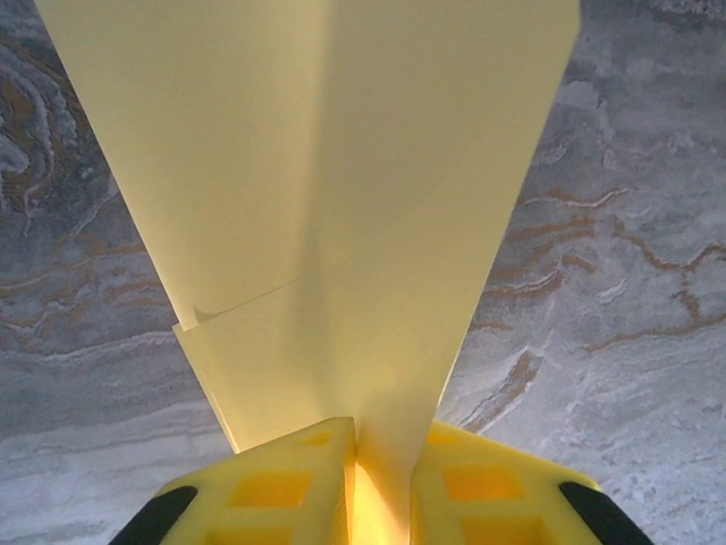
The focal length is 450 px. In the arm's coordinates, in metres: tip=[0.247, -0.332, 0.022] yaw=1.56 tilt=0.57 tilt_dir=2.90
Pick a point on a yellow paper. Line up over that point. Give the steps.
Yellow paper: pixel (319, 158)
Spot straight below the gripper: (374, 440)
Gap right in the picture ≈ -0.012 m
Gap up in the picture ≈ 0.060 m
Picture right, in the arm's axes = (cos(yaw), sin(yaw)) = (cos(1.56), sin(1.56)) = (0.011, 1.000)
Picture up, in the arm's axes = (-sin(yaw), cos(yaw)) = (-1.000, 0.011)
Move = gap right * picture right + gap up * picture up = -0.012 * (0.011, 1.000) + 0.060 * (-1.000, 0.011) = (-0.060, -0.011) m
New position = tip + move = (0.247, -0.332) + (-0.060, -0.011) = (0.187, -0.343) m
Distance to move = sqrt((-0.060)^2 + (-0.011)^2) = 0.061 m
Lined up before moving (within 0.02 m)? 0.061 >= 0.02, so no
